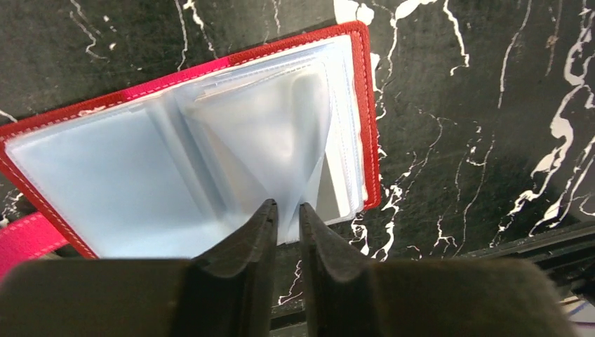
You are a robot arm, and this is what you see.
I'm trying to figure out if point 550,218 or point 192,18 is closer to the camera. Which?
=> point 192,18
How far away from the viewer does point 310,57 sit? (Unit: m) Roughly is fine.
=> 0.13
If you measured straight from point 305,51 to point 550,218 with a ruler, what would you get? (Unit: m) Roughly is fine.
=> 0.26
